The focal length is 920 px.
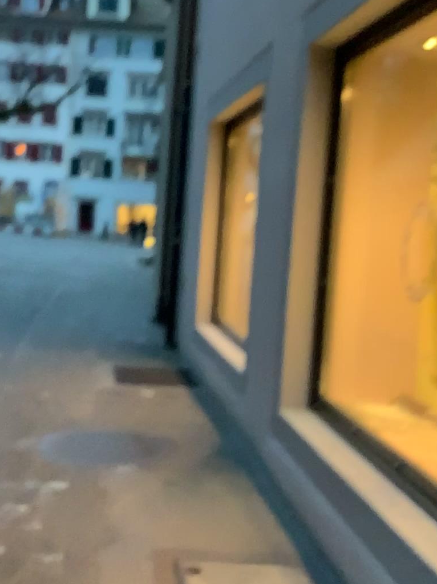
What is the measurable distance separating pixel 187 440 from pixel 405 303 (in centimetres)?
135

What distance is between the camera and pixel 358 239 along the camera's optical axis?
4.34 metres

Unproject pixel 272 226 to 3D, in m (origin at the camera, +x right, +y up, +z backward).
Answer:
(0.27, 0.33, -4.55)

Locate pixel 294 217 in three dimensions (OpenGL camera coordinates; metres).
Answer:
(0.35, 0.35, -4.34)

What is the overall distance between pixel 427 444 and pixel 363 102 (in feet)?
5.76

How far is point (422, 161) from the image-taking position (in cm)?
426

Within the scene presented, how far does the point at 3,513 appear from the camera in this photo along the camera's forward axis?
374 cm

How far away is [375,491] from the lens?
309cm

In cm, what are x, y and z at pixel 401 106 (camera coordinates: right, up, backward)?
(83, 85, -424)

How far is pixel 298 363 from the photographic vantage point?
4371 mm

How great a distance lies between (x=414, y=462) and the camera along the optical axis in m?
3.12

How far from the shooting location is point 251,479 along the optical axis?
442 cm

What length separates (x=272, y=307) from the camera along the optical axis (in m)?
4.47

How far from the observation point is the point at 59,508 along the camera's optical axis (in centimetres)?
385

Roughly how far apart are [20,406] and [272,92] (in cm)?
213
